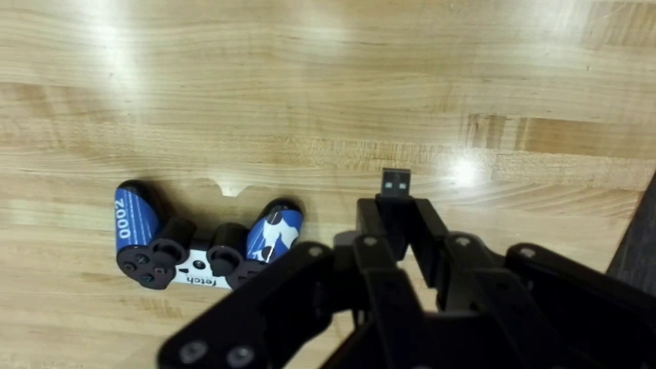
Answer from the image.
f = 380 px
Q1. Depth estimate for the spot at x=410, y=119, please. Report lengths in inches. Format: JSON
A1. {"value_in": 11.1}

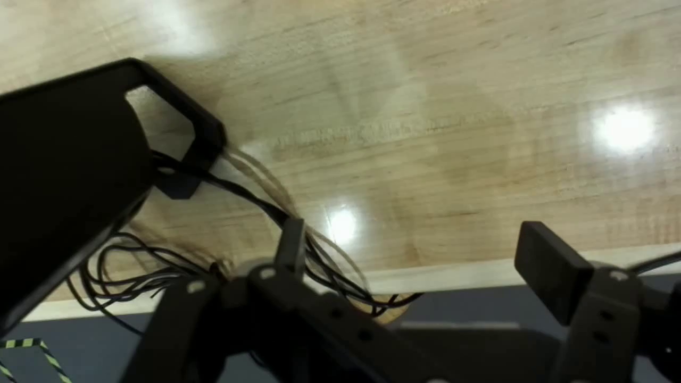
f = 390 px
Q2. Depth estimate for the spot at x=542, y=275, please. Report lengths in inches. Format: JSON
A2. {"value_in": 5.6}

